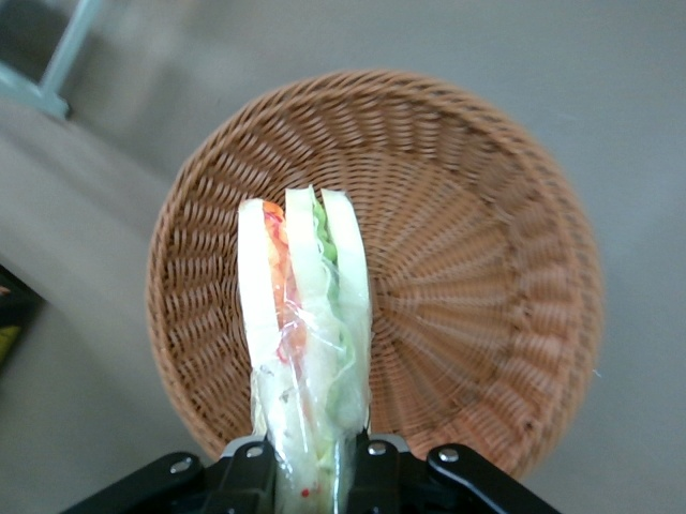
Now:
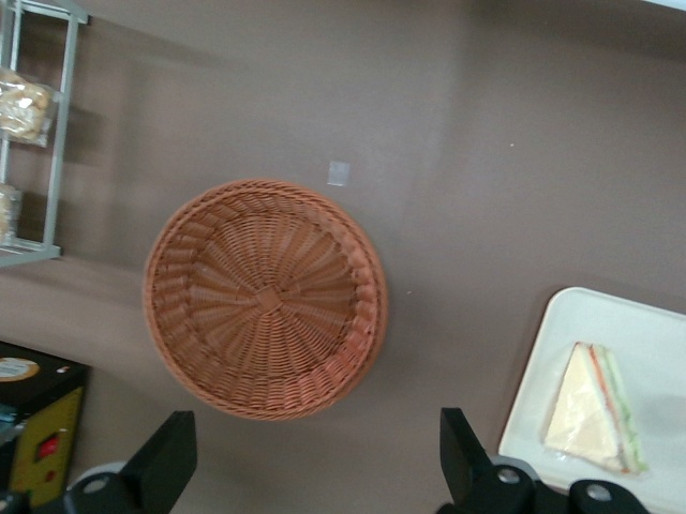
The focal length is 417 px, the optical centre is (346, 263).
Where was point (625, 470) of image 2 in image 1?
out of view
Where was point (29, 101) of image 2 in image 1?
out of view
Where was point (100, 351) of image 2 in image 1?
[66, 283]
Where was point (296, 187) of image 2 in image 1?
[501, 115]
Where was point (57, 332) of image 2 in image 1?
[17, 231]
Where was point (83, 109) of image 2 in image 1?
out of view
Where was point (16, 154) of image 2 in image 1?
out of view
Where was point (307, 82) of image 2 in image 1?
out of view
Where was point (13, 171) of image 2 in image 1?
out of view
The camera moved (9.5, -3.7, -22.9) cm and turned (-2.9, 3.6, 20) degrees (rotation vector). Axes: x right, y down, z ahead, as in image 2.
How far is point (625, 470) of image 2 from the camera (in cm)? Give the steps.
In image 1: out of view, so can't triangulate
Depth by eye: about 55.1 cm
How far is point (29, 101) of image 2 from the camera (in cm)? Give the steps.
In image 1: out of view, so can't triangulate
Depth by eye: about 44.4 cm
